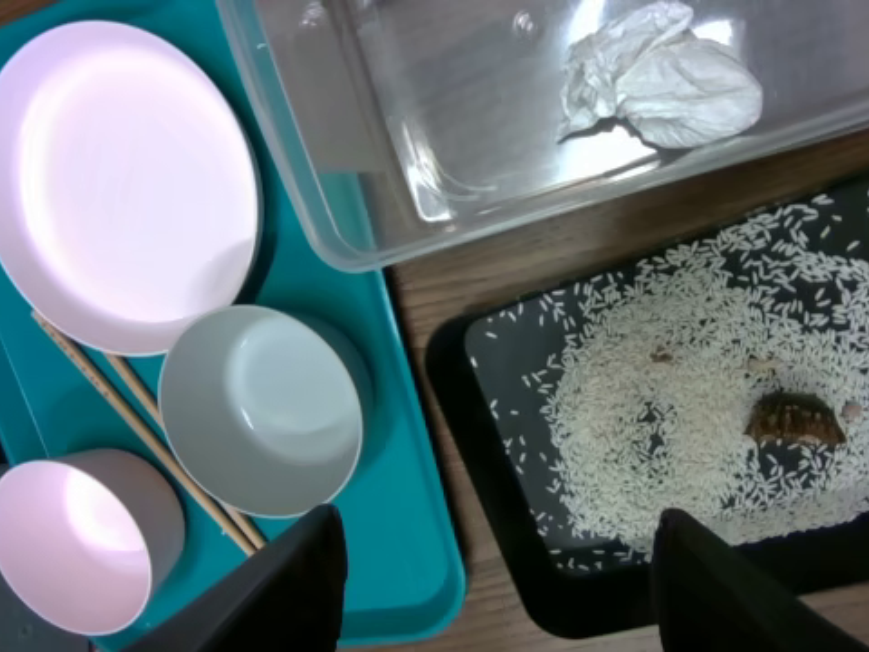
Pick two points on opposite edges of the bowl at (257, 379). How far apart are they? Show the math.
Real size ≈ 11.0 cm
Edges: (160, 404), (362, 418)
Size in pixels = √((362 - 160)² + (418 - 404)²) = 202 px
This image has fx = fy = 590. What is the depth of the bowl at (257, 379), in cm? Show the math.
Depth = focal length × real size / size in pixels = 590 × 11.0 / 202 = 32.1 cm
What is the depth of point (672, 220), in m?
0.297
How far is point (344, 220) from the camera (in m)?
0.237
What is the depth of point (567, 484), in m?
0.335
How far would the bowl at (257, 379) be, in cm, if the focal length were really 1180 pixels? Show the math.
Depth = focal length × real size / size in pixels = 1180 × 11.0 / 202 = 64.3 cm
